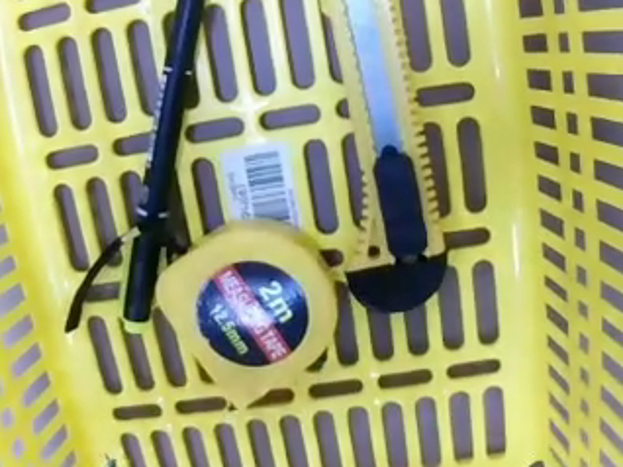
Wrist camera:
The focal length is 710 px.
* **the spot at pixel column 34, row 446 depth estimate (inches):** 10
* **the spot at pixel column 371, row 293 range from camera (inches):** 10
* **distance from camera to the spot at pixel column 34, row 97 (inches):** 10
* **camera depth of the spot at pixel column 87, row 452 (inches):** 11
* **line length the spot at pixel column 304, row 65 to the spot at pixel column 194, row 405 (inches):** 6
